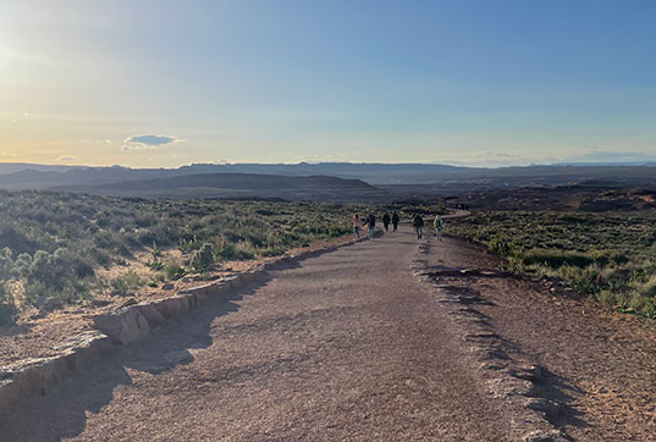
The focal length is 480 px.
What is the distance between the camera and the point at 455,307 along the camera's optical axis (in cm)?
1136

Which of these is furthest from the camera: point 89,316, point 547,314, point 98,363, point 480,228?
point 480,228

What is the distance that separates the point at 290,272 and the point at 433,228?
22617 millimetres

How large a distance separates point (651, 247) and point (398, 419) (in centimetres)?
2787

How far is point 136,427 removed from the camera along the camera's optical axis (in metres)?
5.55

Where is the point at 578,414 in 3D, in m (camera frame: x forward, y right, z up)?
(6.27, 3.18, -2.47)

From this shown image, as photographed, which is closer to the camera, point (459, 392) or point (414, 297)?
point (459, 392)

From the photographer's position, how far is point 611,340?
979 centimetres

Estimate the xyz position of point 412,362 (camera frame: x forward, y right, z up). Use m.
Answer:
(7.70, 1.33, -2.24)

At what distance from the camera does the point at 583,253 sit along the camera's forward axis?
71.2 ft

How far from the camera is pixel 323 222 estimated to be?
36170 mm

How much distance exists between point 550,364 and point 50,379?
7.60 meters

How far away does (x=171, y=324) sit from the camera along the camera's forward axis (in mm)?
9611

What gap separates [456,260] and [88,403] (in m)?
15.5

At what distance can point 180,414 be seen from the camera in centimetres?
591

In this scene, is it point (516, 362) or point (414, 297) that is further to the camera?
point (414, 297)

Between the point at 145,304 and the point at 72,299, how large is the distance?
308 centimetres

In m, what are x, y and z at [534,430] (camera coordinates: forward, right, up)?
(5.49, 2.30, -2.34)

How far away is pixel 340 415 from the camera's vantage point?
19.3ft

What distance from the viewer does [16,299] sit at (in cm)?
1093

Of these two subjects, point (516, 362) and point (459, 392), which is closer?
point (459, 392)

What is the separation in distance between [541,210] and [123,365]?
2693 inches

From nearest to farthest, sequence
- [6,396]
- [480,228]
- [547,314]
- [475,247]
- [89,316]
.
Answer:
[6,396], [89,316], [547,314], [475,247], [480,228]
